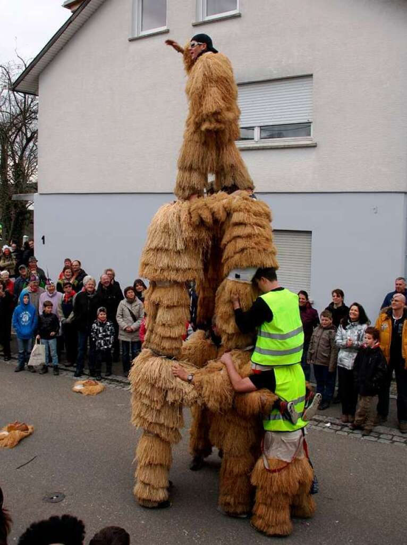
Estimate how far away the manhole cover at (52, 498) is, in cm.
519.1
